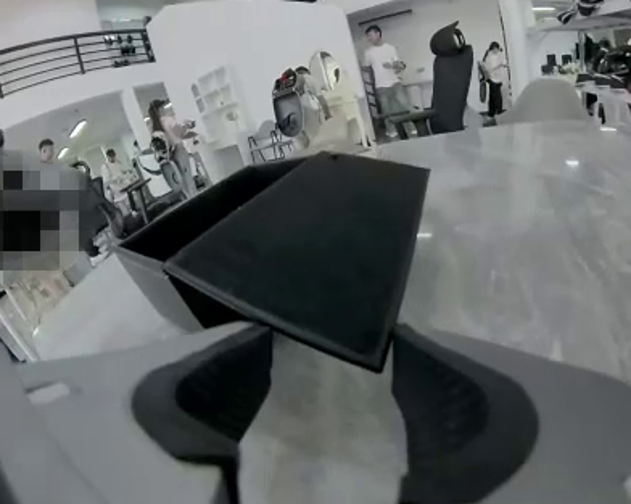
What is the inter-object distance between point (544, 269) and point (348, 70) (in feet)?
11.819

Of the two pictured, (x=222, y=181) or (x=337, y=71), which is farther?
(x=337, y=71)

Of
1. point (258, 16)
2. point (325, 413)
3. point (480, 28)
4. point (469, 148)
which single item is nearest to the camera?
point (325, 413)

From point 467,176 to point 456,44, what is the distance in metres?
1.140

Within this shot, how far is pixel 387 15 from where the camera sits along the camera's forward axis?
11.051ft

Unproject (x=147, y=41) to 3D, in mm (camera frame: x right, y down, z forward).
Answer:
(-3978, -4523, 3615)

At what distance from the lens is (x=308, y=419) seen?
144mm

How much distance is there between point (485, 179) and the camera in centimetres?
29.4

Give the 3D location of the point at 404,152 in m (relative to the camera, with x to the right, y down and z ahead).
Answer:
(0.199, -0.217, 0.484)

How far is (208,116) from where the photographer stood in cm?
386.3

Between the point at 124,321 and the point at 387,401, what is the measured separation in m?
0.318

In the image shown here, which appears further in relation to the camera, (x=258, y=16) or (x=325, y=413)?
(x=258, y=16)

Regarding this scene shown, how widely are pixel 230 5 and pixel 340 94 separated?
235.2 cm

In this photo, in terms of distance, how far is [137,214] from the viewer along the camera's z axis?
2.107 meters

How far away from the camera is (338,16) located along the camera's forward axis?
7.529 ft

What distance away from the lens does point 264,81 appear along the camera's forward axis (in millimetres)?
3191

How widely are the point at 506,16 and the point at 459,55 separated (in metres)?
1.438

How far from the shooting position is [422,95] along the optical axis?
14.197ft

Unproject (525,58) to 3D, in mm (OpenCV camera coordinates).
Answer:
(1851, -1600, 1250)

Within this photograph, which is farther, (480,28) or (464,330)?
(480,28)

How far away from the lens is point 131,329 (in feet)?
0.850

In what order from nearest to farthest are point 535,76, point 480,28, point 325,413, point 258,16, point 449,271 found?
point 325,413 < point 449,271 < point 535,76 < point 258,16 < point 480,28

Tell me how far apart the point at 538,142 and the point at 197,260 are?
58.5cm
